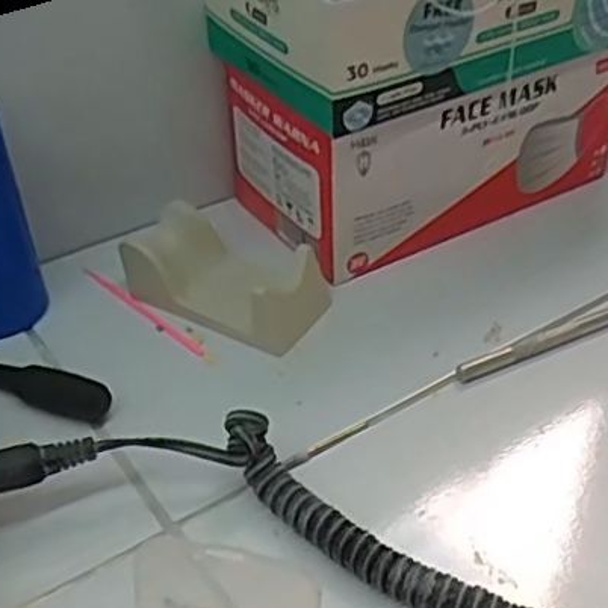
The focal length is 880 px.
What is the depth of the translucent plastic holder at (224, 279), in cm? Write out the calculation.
Edge pixels: (127, 237), (322, 314)
Actual size ≈ 10.2 cm
Size in the image = √((322 - 127)² + (314 - 237)²) = 210 px
Distance = focal length × actual size / size in the image = 880 × 10.2 / 210 = 42.7 cm
